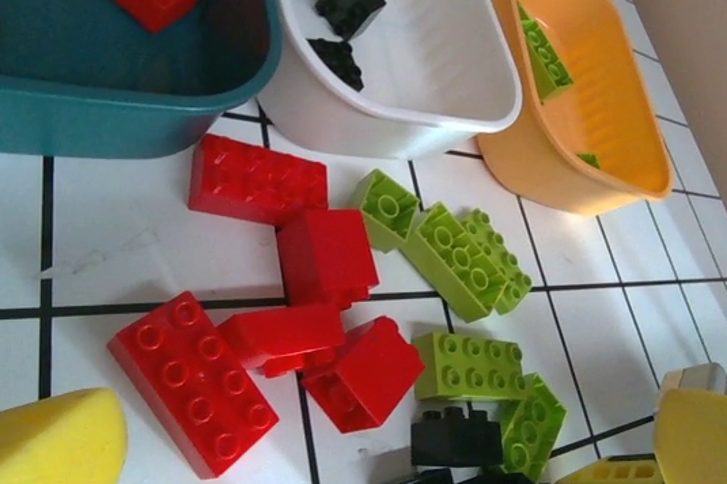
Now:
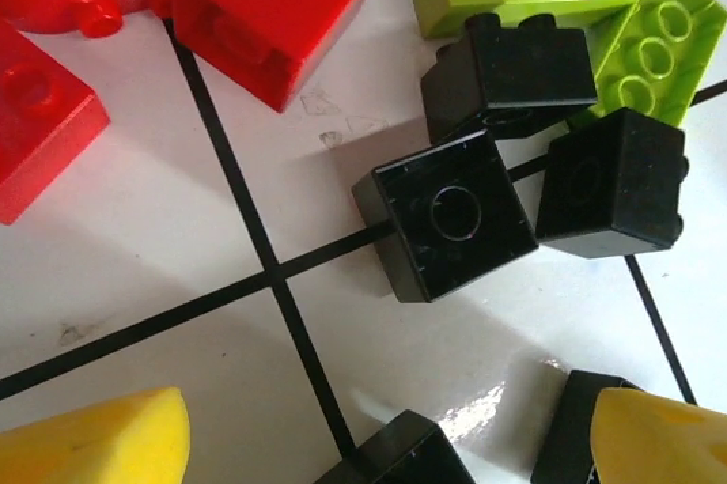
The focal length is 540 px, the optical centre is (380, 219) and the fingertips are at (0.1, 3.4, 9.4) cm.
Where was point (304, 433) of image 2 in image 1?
out of view
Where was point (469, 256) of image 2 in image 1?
out of view
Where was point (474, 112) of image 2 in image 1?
[446, 460]
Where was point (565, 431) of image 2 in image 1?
out of view
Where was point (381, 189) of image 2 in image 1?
out of view
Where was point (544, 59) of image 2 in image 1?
[482, 439]
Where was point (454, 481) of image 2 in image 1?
out of view
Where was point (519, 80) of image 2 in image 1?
[470, 450]
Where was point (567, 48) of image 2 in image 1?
[492, 434]
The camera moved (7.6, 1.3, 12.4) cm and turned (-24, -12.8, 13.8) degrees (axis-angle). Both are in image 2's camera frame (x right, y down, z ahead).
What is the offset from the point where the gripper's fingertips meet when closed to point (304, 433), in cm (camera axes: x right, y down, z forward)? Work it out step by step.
In image 1: out of view, so can't triangulate
Depth ≈ 12.6 cm
Right of the camera = (x − centre x) × depth / focal length = (304 − 380) × 12.6 / 540 = -1.8 cm
Down from the camera = (y − centre y) × depth / focal length = (433 − 219) × 12.6 / 540 = 5.0 cm
From the fingertips = (right, down, depth) − fingertips = (-1.8, 5.0, 12.6) − (0.1, 3.4, 9.4) = (-1.9, 1.6, 3.2) cm
Would the fingertips close on that exact spot? no
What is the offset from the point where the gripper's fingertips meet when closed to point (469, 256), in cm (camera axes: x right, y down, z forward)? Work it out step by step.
In image 1: out of view, so can't triangulate
Depth ≈ 12.1 cm
Right of the camera = (x − centre x) × depth / focal length = (469 − 380) × 12.1 / 540 = 2.0 cm
Down from the camera = (y − centre y) × depth / focal length = (256 − 219) × 12.1 / 540 = 0.8 cm
From the fingertips = (right, down, depth) − fingertips = (2.0, 0.8, 12.1) − (0.1, 3.4, 9.4) = (1.9, -2.6, 2.7) cm
Would the fingertips close on that exact spot? no
